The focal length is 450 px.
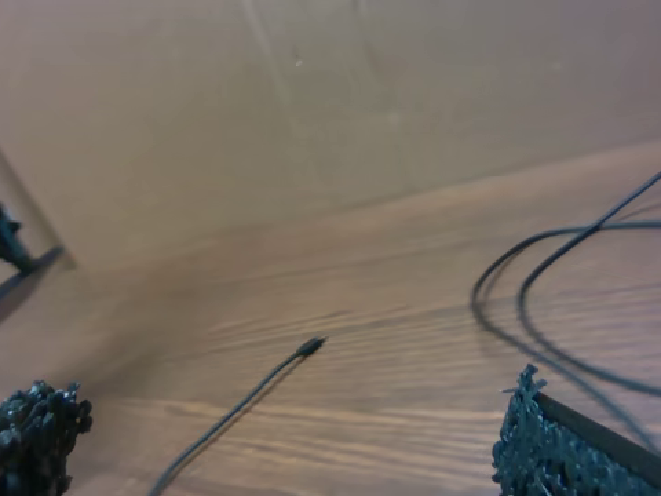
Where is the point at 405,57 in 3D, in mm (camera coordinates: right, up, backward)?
(92, 237, -562)

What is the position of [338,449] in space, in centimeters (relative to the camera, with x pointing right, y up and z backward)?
(0.5, -14.2, -31.6)

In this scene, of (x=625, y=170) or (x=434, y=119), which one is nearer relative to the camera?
(x=625, y=170)

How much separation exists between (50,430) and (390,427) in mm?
270

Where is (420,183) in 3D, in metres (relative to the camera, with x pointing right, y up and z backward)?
(0.125, 0.090, -0.643)

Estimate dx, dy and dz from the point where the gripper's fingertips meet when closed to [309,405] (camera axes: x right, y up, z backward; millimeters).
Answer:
(-10, -94, -268)

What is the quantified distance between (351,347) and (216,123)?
45.2 centimetres

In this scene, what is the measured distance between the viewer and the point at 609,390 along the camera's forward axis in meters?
0.285

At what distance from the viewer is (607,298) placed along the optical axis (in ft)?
1.143

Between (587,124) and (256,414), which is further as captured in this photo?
(587,124)

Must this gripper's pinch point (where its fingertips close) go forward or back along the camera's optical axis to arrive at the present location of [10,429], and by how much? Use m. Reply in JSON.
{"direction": "back", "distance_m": 0.026}

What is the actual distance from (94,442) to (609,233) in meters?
0.520

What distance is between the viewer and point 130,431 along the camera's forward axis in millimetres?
416

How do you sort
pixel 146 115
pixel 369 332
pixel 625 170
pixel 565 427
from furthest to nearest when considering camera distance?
pixel 146 115, pixel 625 170, pixel 369 332, pixel 565 427

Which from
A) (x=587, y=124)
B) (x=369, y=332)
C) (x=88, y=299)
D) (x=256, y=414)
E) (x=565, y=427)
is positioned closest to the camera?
(x=565, y=427)

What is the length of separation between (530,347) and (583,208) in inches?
7.83

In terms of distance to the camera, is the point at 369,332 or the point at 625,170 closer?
the point at 369,332

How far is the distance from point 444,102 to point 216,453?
1.566 ft

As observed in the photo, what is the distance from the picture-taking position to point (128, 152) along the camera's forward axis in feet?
2.561

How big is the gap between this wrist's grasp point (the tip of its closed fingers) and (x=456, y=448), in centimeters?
23.0

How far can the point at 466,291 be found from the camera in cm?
41.6

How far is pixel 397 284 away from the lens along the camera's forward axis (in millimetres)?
466

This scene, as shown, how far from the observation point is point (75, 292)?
87.2 cm

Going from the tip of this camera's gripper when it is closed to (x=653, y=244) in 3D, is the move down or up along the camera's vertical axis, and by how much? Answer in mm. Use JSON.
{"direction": "up", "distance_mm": 37}

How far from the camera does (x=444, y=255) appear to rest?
479mm

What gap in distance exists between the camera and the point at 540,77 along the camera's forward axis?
53.2cm

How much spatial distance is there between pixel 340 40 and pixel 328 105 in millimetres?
86
